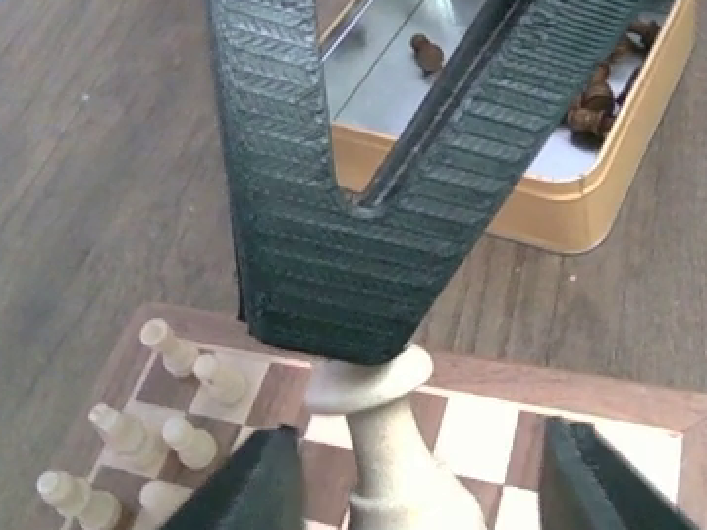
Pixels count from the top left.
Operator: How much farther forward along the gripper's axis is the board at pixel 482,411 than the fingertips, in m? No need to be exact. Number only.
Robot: 0.18
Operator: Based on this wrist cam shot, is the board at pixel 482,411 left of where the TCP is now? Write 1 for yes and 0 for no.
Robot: 0
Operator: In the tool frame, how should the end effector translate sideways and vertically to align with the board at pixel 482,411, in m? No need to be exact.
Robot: right 0.03, then down 0.14
